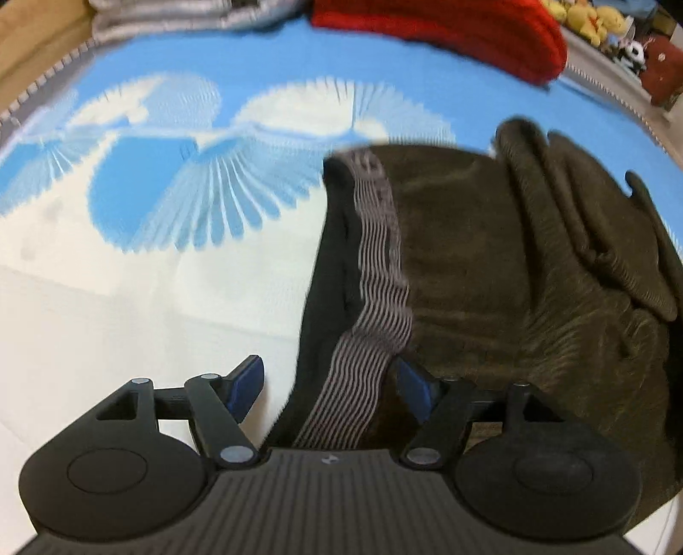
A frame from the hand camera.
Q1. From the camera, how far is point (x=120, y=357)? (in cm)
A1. It's roughly 18.8 centimetres from the lens.

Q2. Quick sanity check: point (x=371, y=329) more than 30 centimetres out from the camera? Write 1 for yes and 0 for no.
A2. 0

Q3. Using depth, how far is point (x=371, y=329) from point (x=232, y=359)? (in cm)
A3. Straight line: 9.3 centimetres.

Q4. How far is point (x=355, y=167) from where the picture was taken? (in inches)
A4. 10.0 inches from the camera.

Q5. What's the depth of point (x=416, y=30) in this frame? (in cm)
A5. Looks like 46.8 centimetres.

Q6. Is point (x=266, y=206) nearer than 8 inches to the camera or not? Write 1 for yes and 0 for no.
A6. 0

